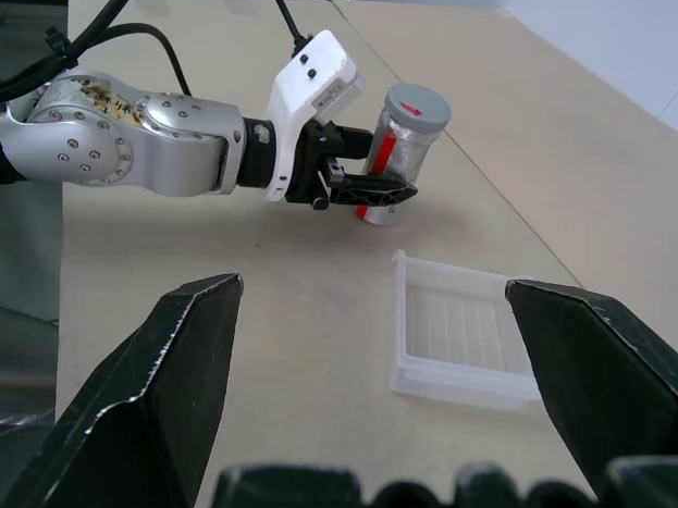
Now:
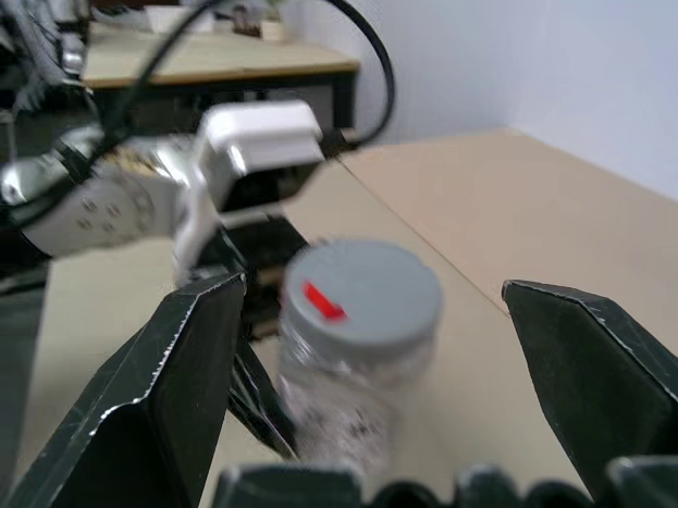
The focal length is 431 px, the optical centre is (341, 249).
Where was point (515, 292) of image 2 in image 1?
on the gripper
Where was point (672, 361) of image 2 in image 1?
on the gripper
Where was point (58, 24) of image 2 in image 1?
out of view
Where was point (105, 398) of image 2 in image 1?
on the gripper
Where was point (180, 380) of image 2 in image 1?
on the gripper
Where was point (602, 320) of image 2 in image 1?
on the gripper
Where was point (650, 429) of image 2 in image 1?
on the gripper
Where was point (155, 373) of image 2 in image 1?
on the gripper
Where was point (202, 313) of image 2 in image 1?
on the gripper
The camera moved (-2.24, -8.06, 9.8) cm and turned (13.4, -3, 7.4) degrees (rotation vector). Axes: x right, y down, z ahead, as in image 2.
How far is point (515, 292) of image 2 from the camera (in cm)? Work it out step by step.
Match in image 1: it moves with the camera, so can't triangulate
Depth by eye: about 9.8 cm
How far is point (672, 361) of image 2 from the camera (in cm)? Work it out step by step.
Match in image 1: it moves with the camera, so can't triangulate
Depth by eye: about 6.3 cm
